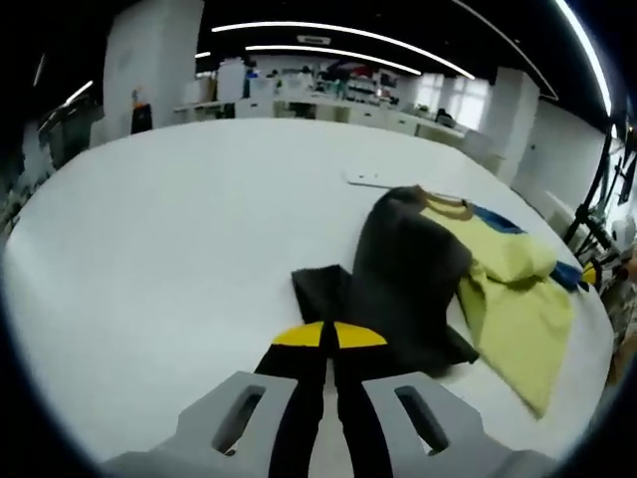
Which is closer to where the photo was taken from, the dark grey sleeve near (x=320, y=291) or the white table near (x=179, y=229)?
I'd say the dark grey sleeve.
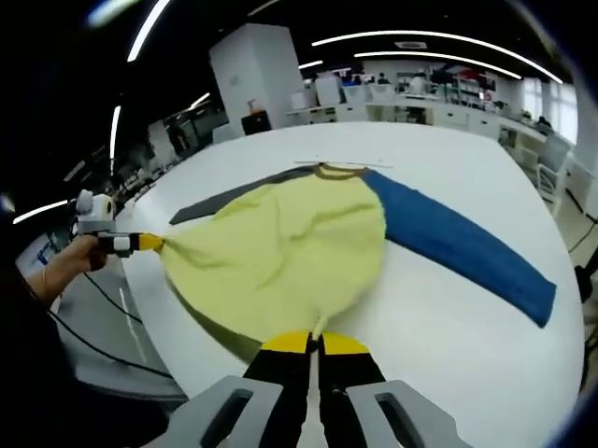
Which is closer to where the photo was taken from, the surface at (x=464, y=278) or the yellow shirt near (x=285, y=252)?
I'd say the surface at (x=464, y=278).
